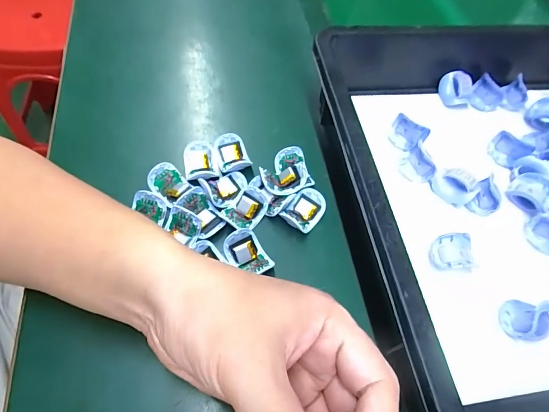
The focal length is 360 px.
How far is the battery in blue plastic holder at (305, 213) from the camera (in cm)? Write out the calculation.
Edge pixels: (319, 191), (291, 226)
Real span ≈ 4.0 cm
Apparent span = sqrt((319 - 291)^2 + (226 - 191)^2) = 45 px
Distance = focal length * real span / apparent span = 360 * 4.0 / 45 = 32.0 cm
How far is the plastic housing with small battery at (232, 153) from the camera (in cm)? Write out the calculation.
Edge pixels: (223, 134), (238, 170)
Real span ≈ 3.8 cm
Apparent span = sqrt((238 - 223)^2 + (170 - 134)^2) = 39 px
Distance = focal length * real span / apparent span = 360 * 3.8 / 39 = 35.1 cm
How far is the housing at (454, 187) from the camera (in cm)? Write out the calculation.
Edge pixels: (430, 187), (477, 187)
Real span ≈ 4.4 cm
Apparent span = 477 - 430 = 47 px
Distance = focal length * real span / apparent span = 360 * 4.4 / 47 = 33.7 cm
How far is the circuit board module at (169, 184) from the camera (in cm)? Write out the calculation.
Edge pixels: (153, 167), (179, 196)
Real span ≈ 3.6 cm
Apparent span = sqrt((179 - 153)^2 + (196 - 167)^2) = 39 px
Distance = focal length * real span / apparent span = 360 * 3.6 / 39 = 33.2 cm
